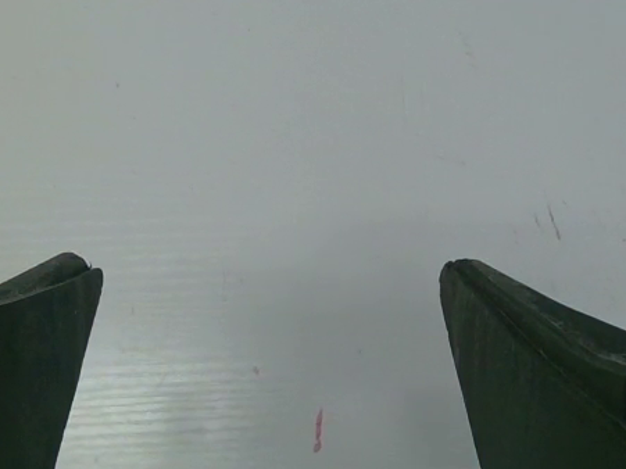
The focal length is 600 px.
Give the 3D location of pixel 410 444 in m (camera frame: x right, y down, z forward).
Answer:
(0.038, 0.084, 0.247)

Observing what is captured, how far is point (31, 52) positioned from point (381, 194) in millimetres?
200

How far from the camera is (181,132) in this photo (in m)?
0.29

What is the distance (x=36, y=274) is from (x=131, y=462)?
0.453 ft

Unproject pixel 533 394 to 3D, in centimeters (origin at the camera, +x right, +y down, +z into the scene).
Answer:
(3.7, 2.7, 10.4)

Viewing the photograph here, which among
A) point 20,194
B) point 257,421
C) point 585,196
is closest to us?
point 257,421

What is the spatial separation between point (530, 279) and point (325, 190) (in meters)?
0.10

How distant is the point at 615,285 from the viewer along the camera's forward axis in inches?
11.09

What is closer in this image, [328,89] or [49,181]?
[49,181]

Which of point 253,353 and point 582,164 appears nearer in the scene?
point 253,353

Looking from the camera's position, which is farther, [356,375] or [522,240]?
[522,240]

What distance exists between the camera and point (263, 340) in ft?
0.85

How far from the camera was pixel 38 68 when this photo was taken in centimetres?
30.2

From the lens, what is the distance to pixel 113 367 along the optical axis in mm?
248

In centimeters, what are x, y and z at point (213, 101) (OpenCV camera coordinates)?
(-5.2, -6.8, 30.3)

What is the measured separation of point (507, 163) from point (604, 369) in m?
0.23

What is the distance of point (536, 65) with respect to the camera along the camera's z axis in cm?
33.0

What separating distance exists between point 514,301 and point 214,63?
24.2cm

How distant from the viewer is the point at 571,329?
0.330ft

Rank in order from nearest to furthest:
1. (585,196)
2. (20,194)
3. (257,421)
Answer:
(257,421), (20,194), (585,196)

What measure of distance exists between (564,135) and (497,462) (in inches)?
9.24

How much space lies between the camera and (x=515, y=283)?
4.95 inches

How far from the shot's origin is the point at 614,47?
339 millimetres
